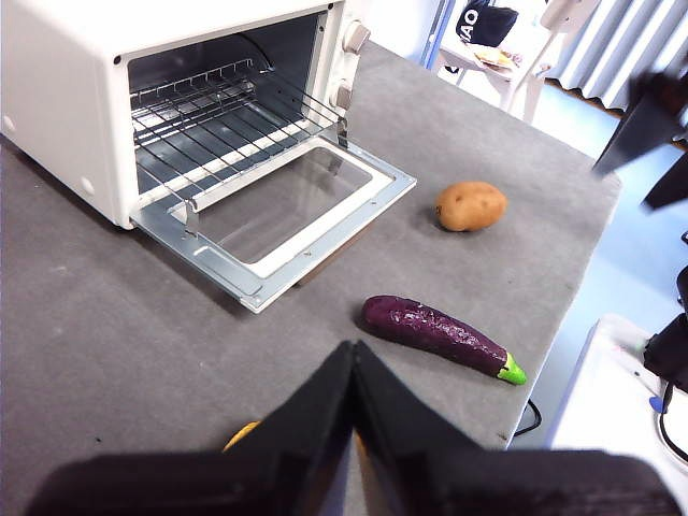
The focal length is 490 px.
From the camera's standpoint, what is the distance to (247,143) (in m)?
0.605

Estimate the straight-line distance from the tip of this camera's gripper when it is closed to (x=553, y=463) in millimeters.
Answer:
72

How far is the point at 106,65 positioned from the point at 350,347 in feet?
1.057

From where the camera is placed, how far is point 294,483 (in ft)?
0.208

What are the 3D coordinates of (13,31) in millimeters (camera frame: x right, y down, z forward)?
(-272, -183, 391)

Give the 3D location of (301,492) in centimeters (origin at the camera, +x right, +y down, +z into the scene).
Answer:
(-0.7, 3.2, 6.8)

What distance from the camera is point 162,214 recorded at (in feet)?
1.517

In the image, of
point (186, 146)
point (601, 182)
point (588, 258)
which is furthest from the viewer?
point (601, 182)

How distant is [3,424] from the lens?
0.349 metres

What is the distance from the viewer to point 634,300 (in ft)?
5.983

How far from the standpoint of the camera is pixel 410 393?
9.8cm

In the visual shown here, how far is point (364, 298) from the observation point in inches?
20.21

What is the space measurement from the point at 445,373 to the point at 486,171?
0.385 meters

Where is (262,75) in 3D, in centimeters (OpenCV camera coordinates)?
(-11.8, -24.1, 64.4)

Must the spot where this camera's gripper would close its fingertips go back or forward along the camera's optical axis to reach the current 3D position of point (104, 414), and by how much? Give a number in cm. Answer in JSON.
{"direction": "forward", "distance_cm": 24.7}

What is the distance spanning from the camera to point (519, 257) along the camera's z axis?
61.8 cm

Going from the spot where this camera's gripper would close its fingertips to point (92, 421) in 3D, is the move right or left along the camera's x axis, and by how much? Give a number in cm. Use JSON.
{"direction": "left", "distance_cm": 19.3}

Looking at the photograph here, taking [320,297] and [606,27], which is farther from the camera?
[606,27]

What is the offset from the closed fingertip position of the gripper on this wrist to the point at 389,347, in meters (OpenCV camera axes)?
(0.036, 0.058, 0.354)

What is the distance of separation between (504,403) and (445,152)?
16.67 inches

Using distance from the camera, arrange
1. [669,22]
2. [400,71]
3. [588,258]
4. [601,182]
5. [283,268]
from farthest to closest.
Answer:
[669,22], [400,71], [601,182], [588,258], [283,268]

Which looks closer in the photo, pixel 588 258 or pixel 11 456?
pixel 11 456

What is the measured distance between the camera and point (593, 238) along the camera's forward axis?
68.7cm

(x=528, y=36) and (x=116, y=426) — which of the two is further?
(x=528, y=36)

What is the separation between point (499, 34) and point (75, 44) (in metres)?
1.934

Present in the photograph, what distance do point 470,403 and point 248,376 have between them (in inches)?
8.03

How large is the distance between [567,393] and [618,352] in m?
0.091
